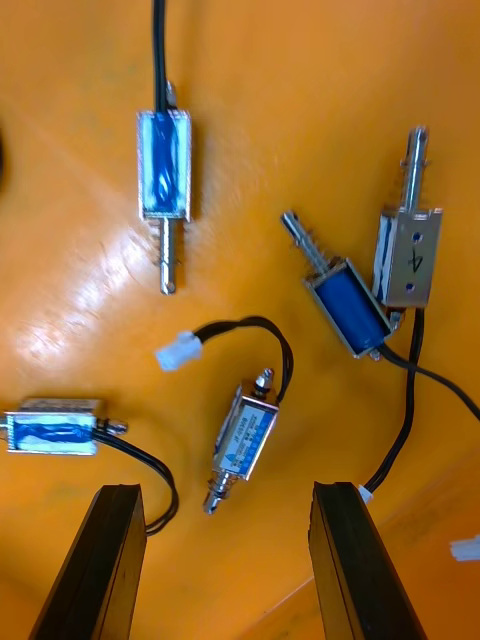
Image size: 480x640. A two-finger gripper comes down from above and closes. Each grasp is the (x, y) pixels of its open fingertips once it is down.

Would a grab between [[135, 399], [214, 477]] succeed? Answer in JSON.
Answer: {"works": false, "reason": "finger_hits_object"}

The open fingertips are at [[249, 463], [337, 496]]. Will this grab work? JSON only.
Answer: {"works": false, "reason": "finger_hits_object"}

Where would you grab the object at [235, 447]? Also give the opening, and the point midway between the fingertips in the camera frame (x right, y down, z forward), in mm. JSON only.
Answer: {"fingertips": [[190, 423], [283, 456]], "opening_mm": 36, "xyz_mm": [2, 48, 143]}

